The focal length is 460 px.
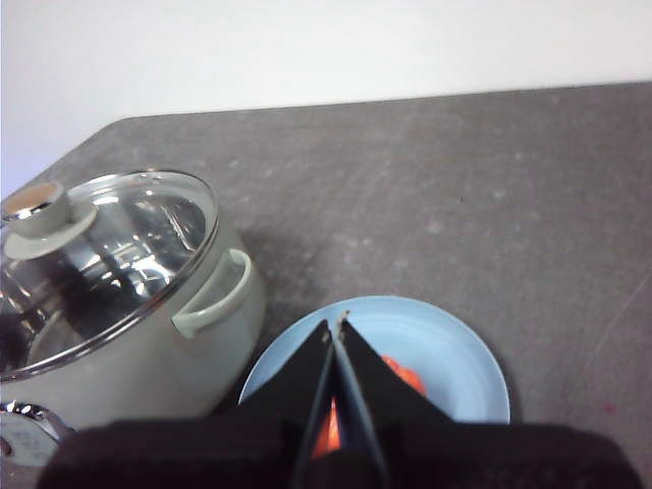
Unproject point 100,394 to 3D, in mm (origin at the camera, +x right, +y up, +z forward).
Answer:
(-151, -98, 298)

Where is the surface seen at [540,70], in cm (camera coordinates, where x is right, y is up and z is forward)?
(30.5, 25.6, 68.4)

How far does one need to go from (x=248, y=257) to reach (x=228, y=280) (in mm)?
28

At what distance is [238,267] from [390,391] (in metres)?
0.281

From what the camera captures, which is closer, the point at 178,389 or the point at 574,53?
the point at 178,389

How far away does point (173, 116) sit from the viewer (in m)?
0.957

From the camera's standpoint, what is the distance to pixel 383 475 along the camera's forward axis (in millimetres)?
71

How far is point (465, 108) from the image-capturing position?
69.6cm

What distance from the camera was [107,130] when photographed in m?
0.972

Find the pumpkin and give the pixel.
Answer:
(405, 380)

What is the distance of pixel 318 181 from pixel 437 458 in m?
0.589

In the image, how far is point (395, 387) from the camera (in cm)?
9.1

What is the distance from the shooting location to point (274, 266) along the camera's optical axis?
1.692 ft

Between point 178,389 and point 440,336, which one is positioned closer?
point 178,389

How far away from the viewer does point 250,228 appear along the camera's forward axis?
0.582 meters

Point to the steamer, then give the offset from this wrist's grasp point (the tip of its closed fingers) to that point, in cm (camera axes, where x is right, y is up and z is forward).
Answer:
[183, 357], offset (-10.6, -5.4, 19.0)

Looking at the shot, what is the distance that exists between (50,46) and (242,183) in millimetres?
618

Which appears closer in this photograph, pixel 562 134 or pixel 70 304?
pixel 70 304

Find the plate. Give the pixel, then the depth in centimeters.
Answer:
(449, 352), 37.3 centimeters

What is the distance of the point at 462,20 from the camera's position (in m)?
0.675
